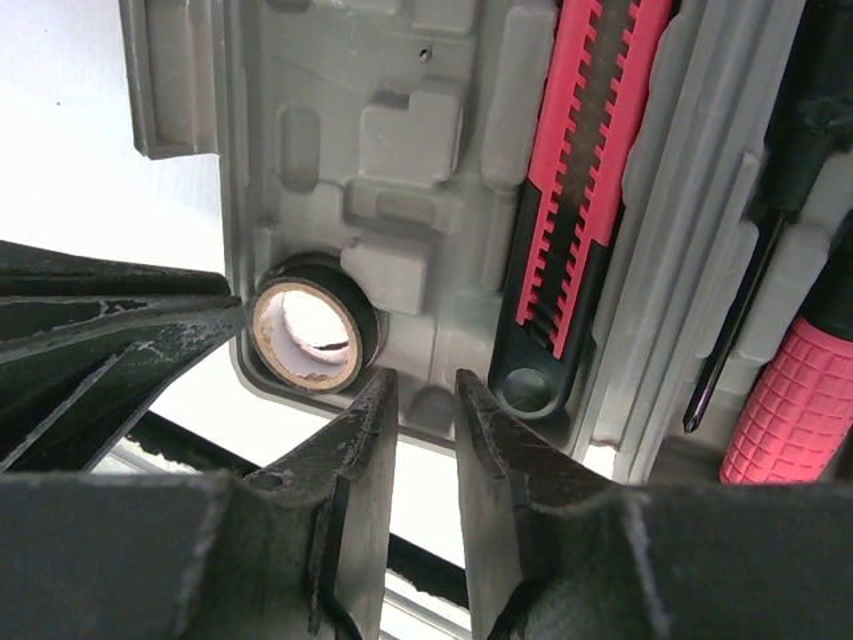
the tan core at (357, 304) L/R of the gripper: left
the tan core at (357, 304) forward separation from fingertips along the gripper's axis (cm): 2.3
